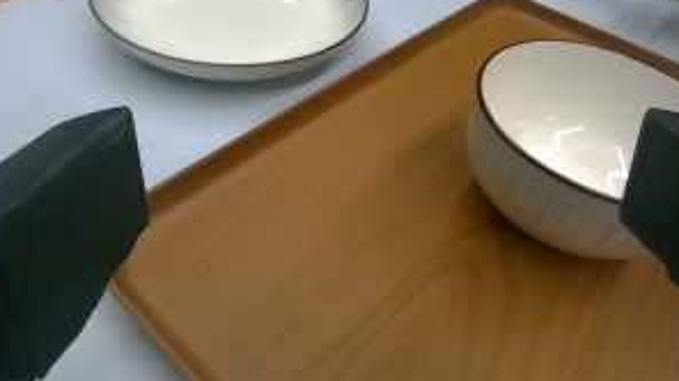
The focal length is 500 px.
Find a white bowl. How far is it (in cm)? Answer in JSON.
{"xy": [225, 5], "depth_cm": 36.8}
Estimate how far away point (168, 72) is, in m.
0.311
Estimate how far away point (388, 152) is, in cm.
27.7
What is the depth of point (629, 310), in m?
0.219
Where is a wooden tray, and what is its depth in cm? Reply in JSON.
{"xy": [333, 281], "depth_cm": 21.4}
